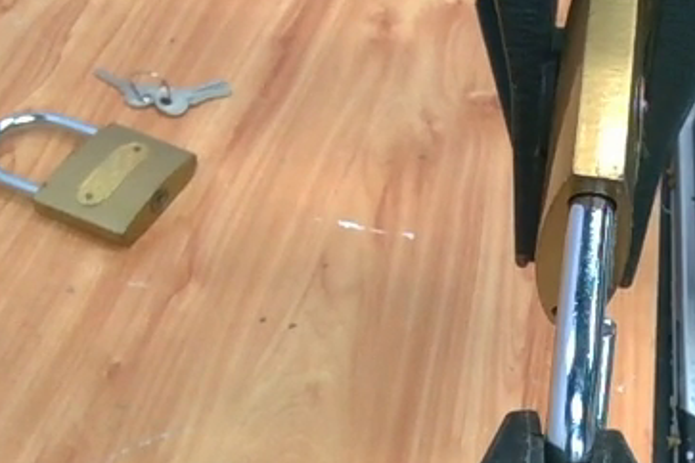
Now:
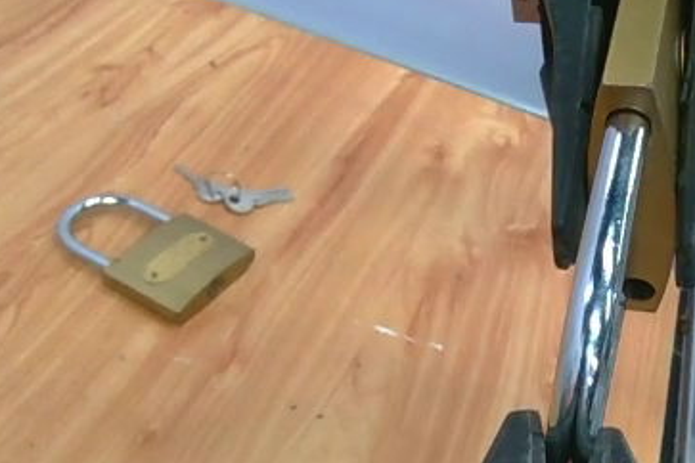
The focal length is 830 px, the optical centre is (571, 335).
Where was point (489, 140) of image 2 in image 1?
[438, 0]
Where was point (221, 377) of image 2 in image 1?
[180, 298]
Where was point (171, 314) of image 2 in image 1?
[115, 237]
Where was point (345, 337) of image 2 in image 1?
[308, 237]
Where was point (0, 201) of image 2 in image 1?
out of view
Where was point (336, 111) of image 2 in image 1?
out of view
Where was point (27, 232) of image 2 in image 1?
out of view
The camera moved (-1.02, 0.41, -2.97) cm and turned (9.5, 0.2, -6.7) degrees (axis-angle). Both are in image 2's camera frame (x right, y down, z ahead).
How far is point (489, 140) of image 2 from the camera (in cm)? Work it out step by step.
Same point in image 1: (438, 0)
Lens distortion: small
With the camera's turn undone = (438, 0) rotated by (-9.5, -0.2, 6.7) degrees = (472, 138)
Shift in x = 472 - 489 = -17 px
Pixels from centre = 472 - 571 = -99 px
Depth = (focal length * move right - pixels from centre * move ahead) / shift = (830 * (-1.02) - (-99) * (-2.97)) / (-17) = (-846.6 - 294.03) / (-17) = -1140.63 / (-17) = 67.1 cm
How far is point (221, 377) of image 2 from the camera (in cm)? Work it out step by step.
Same point in image 1: (180, 298)
Lens distortion: small
With the camera's turn undone = (180, 298) rotated by (-9.5, -0.2, 6.7) degrees = (175, 390)
Shift in x = 175 - 221 = -46 px
Pixels from centre = 175 - 571 = -396 px
Depth = (focal length * move right - pixels from centre * move ahead) / shift = (830 * (-1.02) - (-396) * (-2.97)) / (-46) = (-846.6 - 1176.12) / (-46) = -2022.72 / (-46) = 44.0 cm
